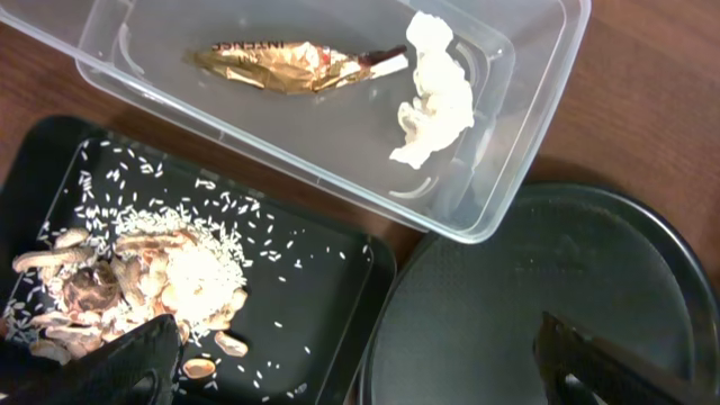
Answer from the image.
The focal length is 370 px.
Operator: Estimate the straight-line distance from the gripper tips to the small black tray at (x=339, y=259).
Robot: 0.219 m
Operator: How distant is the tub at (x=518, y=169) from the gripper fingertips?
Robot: 0.173 m
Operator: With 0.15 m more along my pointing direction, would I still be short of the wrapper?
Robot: Yes
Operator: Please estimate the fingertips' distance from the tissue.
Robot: 0.220 m
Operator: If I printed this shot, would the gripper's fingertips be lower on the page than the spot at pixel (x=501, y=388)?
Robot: No
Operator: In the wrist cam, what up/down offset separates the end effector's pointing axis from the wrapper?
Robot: Up by 0.044 m
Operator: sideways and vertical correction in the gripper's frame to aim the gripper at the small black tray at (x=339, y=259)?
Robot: Left by 0.018 m, down by 0.109 m
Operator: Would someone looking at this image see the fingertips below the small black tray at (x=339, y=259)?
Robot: Yes
